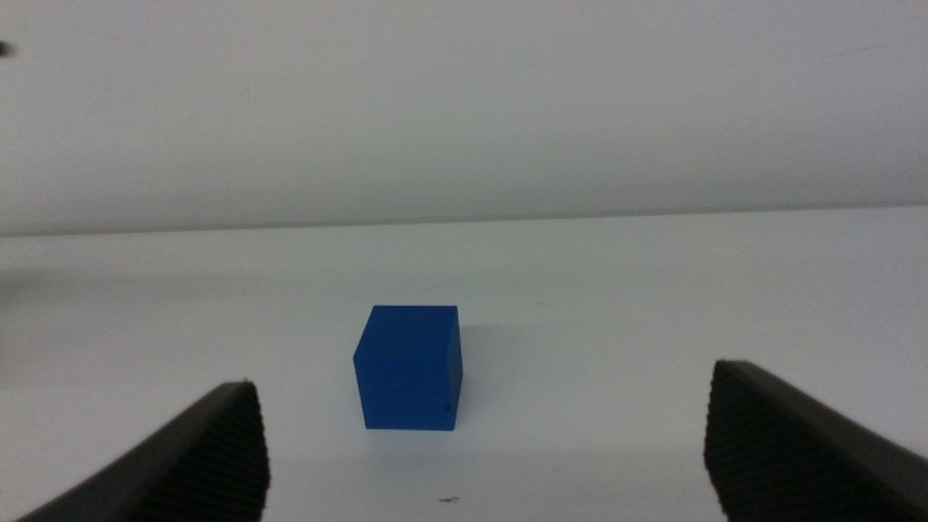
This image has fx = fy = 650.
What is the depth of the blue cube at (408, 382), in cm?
35.7
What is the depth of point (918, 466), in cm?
7.8
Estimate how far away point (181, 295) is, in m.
0.495
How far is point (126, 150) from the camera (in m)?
0.633
